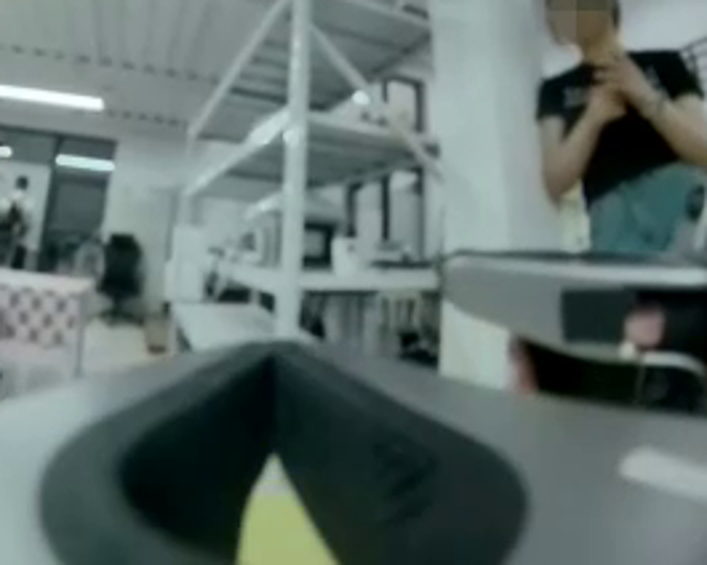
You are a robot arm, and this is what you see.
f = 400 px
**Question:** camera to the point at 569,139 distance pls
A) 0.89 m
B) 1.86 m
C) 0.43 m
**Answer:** A)

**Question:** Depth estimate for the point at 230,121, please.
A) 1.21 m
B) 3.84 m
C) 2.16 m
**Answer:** C)

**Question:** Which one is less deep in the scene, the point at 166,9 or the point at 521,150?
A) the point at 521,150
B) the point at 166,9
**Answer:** A)

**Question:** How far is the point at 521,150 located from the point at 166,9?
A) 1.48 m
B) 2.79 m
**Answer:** B)

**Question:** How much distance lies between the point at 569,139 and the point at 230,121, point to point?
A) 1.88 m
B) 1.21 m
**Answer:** A)

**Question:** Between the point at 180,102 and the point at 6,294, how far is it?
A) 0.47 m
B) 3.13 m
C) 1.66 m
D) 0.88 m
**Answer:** B)

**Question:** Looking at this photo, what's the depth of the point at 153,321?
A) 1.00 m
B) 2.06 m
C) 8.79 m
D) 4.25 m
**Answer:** D)

